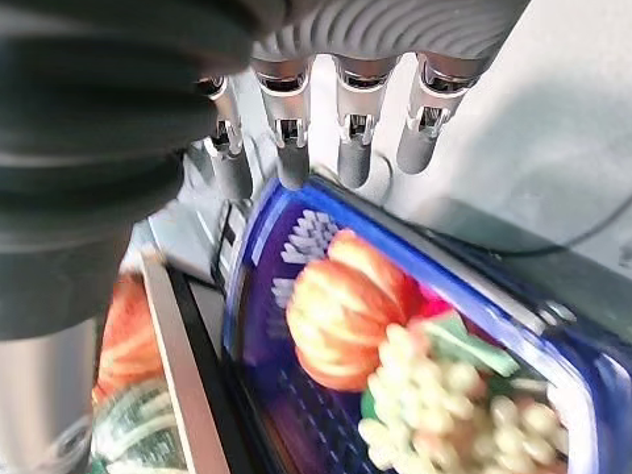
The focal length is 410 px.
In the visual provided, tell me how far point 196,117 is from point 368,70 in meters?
0.082

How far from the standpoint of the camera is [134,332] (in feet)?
1.817

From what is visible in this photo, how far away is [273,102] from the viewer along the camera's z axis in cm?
15.1

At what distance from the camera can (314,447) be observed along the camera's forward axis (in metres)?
0.441

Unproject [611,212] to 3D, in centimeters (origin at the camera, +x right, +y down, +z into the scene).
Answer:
(36.4, -2.9, 51.6)

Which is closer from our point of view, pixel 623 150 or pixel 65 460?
pixel 65 460

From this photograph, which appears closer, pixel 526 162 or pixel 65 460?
pixel 65 460

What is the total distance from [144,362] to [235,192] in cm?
45.2

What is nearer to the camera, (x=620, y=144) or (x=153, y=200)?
(x=153, y=200)

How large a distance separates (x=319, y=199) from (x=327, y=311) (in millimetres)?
126

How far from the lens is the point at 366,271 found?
46.5 centimetres

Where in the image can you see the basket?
(582, 379)

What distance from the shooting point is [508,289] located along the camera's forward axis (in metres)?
0.238

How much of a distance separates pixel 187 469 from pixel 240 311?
202 millimetres

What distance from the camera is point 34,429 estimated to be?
6.1cm

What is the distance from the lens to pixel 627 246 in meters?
0.494

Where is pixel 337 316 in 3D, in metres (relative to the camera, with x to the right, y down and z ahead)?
(0.023, 0.088, 0.444)

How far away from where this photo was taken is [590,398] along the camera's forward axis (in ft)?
0.655
